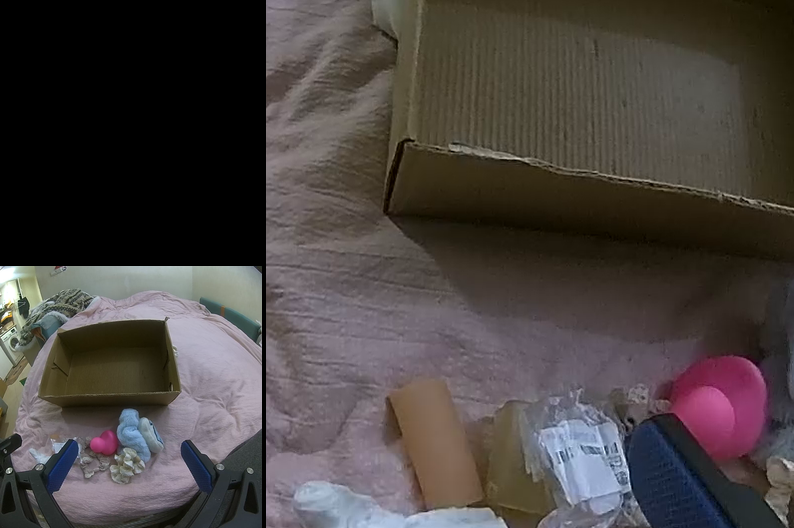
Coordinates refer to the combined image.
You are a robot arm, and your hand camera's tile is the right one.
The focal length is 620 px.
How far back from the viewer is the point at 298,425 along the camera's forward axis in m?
0.220

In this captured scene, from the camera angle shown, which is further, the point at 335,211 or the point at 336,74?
the point at 336,74

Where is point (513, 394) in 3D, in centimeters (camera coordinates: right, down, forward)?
(-0.6, 5.4, 25.2)

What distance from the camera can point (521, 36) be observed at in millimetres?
327

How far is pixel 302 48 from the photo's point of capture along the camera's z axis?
0.314 metres

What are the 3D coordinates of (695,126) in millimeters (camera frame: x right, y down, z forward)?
(100, -78, 349)

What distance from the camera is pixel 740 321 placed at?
30.8 cm

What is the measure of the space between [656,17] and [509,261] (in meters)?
0.192

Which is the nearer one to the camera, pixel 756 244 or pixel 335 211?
pixel 335 211

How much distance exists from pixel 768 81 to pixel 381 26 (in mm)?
251

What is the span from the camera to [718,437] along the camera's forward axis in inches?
9.45

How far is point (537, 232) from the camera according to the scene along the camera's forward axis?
29.2 centimetres

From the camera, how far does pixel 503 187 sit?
9.07 inches

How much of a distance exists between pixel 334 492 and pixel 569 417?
0.093 metres

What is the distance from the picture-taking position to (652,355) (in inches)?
11.13

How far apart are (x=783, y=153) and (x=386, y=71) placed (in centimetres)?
25.1

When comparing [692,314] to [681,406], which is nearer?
[681,406]
